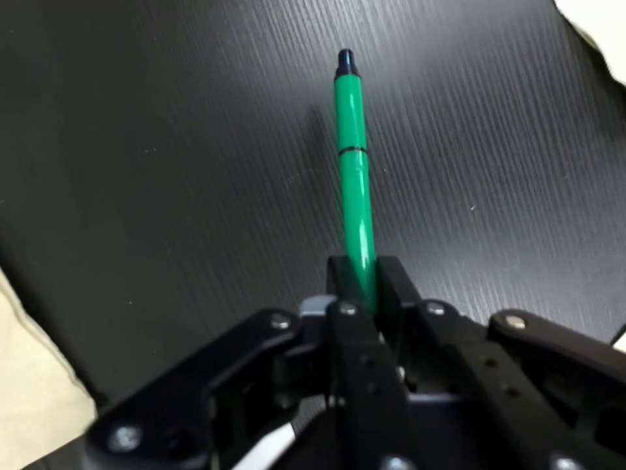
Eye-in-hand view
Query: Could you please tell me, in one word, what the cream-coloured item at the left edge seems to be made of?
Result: Fabric
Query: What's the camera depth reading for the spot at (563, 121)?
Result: 12.0 inches
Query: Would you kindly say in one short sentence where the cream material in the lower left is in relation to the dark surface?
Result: The cream material is lying on the dark surface.
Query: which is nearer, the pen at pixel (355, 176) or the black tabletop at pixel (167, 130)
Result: the pen
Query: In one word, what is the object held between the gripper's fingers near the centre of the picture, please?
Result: Pen
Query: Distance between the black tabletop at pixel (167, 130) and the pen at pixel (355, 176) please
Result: 6.2 inches
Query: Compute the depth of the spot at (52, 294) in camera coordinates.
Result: 12.0 inches
